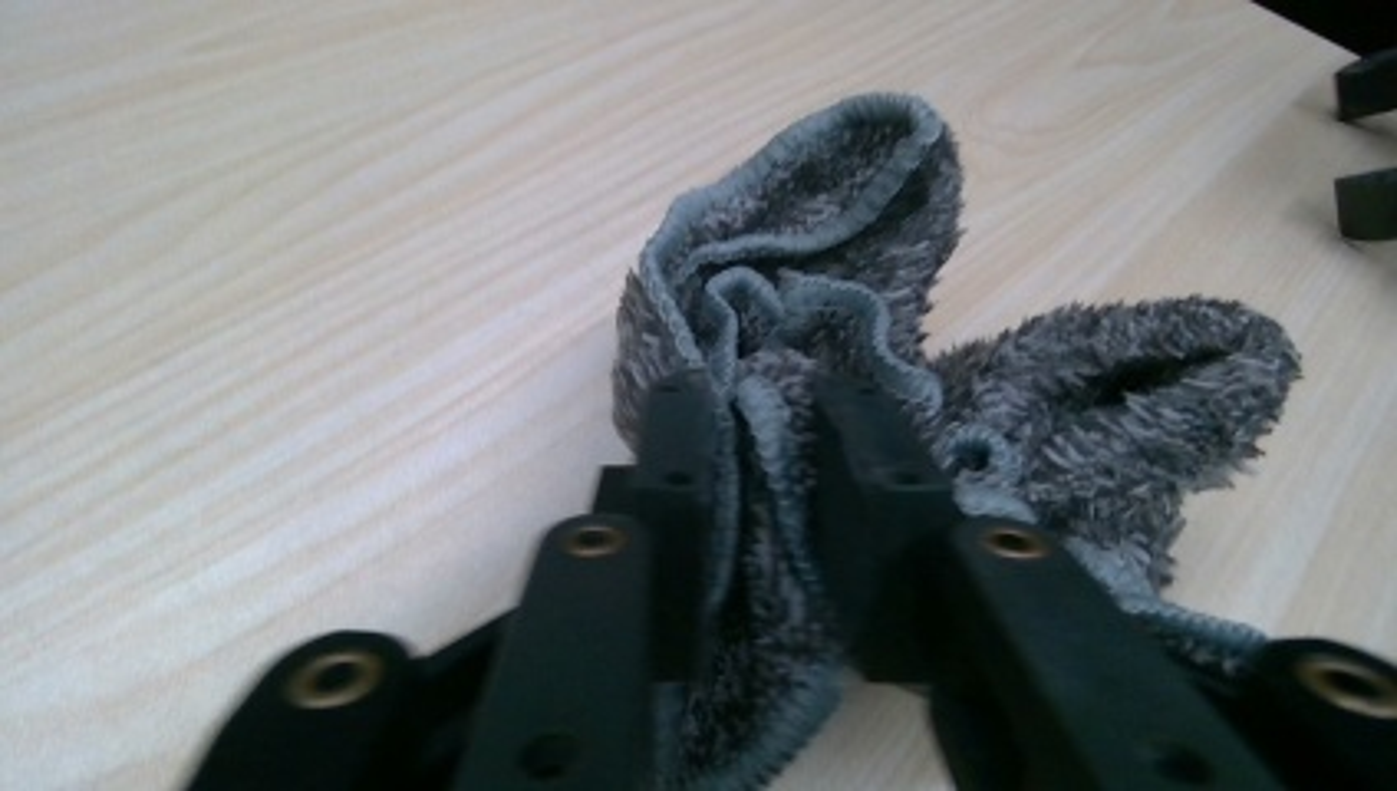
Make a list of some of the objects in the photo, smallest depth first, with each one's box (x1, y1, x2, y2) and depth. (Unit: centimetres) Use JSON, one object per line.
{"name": "black plastic part", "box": [936, 521, 1278, 791], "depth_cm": 6.2}
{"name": "black plastic part", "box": [451, 514, 652, 791], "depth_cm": 6.2}
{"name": "black plastic part", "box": [1232, 639, 1397, 791], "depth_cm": 6.5}
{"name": "black plastic part", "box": [814, 379, 962, 682], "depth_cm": 9.1}
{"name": "black plastic part", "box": [593, 369, 718, 682], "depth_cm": 9.4}

